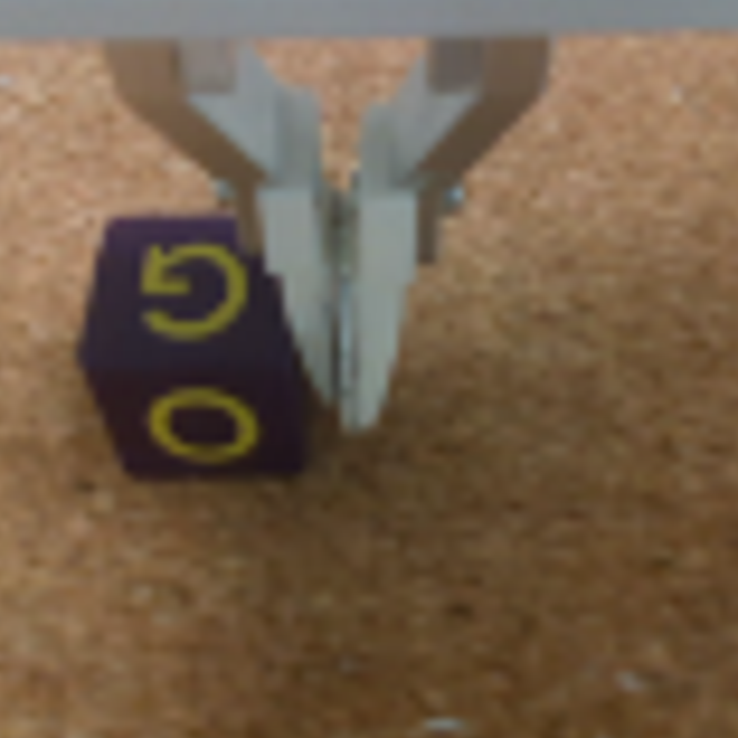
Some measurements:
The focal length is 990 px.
How much distance separates the camera from the spot at pixel <525, 298>? 21.2 cm
Can you tell how far the spot at pixel <212, 638> is from the camera? 16.9 cm
depth of the spot at pixel <80, 562> 17.7 cm
Which of the spot at pixel <61, 354> and the spot at pixel <648, 667> is at the greater distance from the camera? the spot at pixel <61, 354>
How far back from the lens is the spot at pixel <52, 288>? 21.5 cm
What depth would a depth sensor at the camera report for the spot at pixel <4, 307>? 21.2 cm
The spot at pixel <80, 562> and the spot at pixel <61, 354>: distance? 4.8 cm
Please give distance of the spot at pixel <212, 638> from the spot at pixel <4, 307>. 8.9 cm
